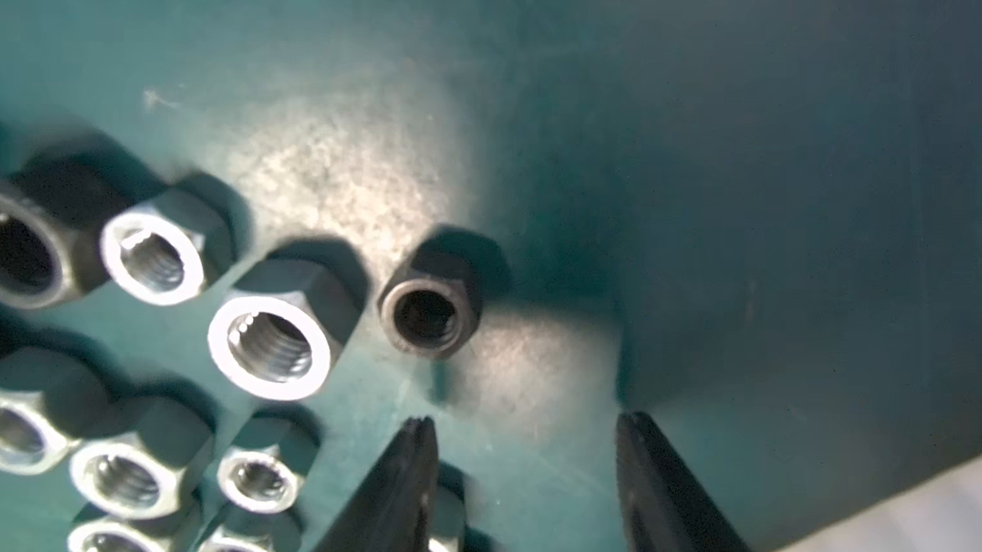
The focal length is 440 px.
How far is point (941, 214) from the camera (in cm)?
8.2
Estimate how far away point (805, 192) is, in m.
0.081
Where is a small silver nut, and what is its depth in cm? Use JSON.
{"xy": [273, 450], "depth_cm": 9.9}
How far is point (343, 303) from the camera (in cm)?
8.8
